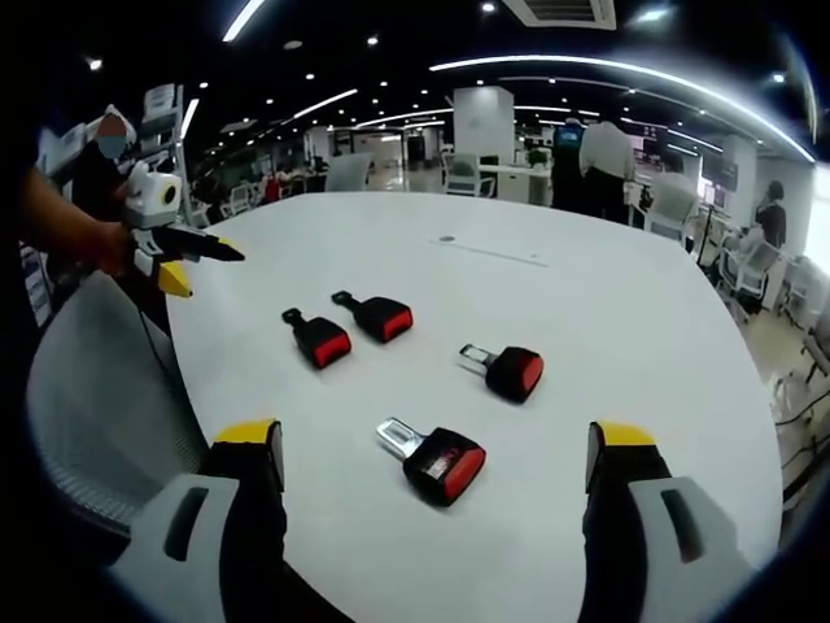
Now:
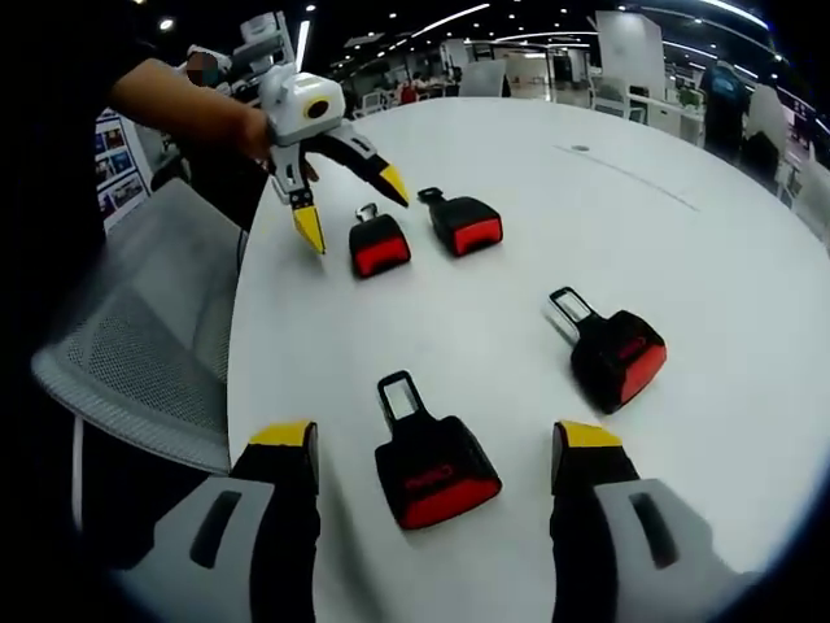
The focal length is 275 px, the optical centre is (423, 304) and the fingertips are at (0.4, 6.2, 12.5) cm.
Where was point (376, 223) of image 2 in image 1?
[318, 326]
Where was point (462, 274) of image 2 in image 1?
[392, 353]
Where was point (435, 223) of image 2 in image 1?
[358, 320]
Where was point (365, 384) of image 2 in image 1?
[360, 439]
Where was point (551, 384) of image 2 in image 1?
[479, 399]
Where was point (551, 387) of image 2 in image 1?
[480, 400]
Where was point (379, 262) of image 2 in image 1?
[330, 355]
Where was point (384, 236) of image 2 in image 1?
[331, 335]
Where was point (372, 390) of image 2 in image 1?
[370, 439]
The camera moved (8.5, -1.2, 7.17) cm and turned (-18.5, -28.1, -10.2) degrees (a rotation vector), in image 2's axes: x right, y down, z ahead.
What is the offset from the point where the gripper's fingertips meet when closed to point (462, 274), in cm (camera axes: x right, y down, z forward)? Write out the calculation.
In image 1: (392, 353)
Lens distortion: small
Corrected for the turn = (392, 353) rotated by (18.5, 28.1, 10.2) degrees = (532, 269)
Parallax in x = 532 - 462 = 70 px
Pixels from centre = 532 - 423 = 109 px
Depth = (focal length · move right - pixels from centre · move ahead) / parallax = (275 · 8.5 - 109 · 7.17) / 70 = (2337.5 - 781.53) / 70 = 1555.97 / 70 = 22.2 cm
Right of the camera = (x - centre x) · depth / focal length = (462 - 423) · 22.2 / 275 = 3.1 cm
Down from the camera = (y - centre y) · depth / focal length = (274 - 304) · 22.2 / 275 = -2.4 cm
Offset = (right, down, depth) - fingertips = (3.1, -2.4, 22.2) - (0.4, 6.2, 12.5) = (2.7, -8.6, 9.7) cm
Would the fingertips close on that exact spot? no
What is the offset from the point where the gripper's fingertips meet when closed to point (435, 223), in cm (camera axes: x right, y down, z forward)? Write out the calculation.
In image 1: (358, 320)
Lens distortion: small
Corrected for the turn = (358, 320) rotated by (18.5, 28.1, 10.2) degrees = (503, 228)
Parallax in x = 503 - 435 = 68 px
Pixels from centre = 503 - 423 = 80 px
Depth = (focal length · move right - pixels from centre · move ahead) / parallax = (275 · 8.5 - 80 · 7.17) / 68 = (2337.5 - 573.6) / 68 = 1763.9 / 68 = 25.9 cm
Right of the camera ≈ 1.2 cm
Down from the camera ≈ -7.9 cm
Offset = (right, down, depth) - fingertips = (1.2, -7.9, 25.9) - (0.4, 6.2, 12.5) = (0.8, -14.1, 13.4) cm
Would the fingertips close on that exact spot? no
